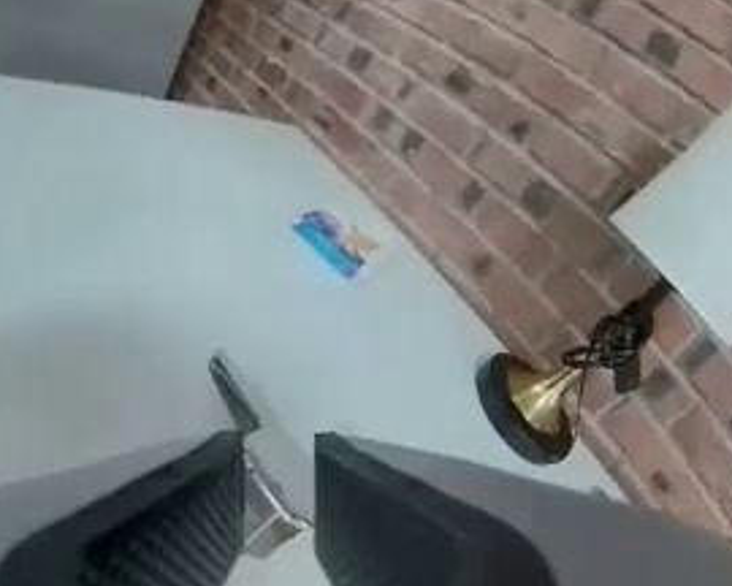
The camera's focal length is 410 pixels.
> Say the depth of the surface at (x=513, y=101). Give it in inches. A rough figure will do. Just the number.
20
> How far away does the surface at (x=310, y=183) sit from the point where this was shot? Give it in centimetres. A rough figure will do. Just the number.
57
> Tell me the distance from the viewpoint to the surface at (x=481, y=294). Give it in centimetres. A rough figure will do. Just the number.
57
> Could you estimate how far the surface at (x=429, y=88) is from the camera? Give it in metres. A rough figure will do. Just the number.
0.56
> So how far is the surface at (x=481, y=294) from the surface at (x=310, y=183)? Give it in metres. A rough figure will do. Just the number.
0.29
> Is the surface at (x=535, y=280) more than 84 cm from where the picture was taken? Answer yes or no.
no
